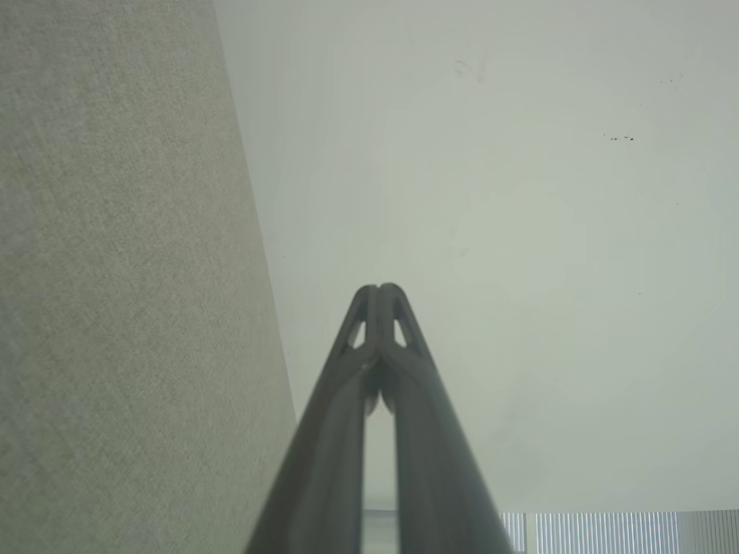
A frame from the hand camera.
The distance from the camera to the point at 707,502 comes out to 89 cm.
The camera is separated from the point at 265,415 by 39 cm.
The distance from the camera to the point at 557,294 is 65 cm.
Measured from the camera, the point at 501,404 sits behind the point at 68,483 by 60 cm.
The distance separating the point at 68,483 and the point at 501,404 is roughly 74 cm.
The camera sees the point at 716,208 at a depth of 56 cm.
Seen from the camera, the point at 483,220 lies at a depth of 62 cm.
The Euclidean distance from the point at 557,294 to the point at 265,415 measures 51 cm.
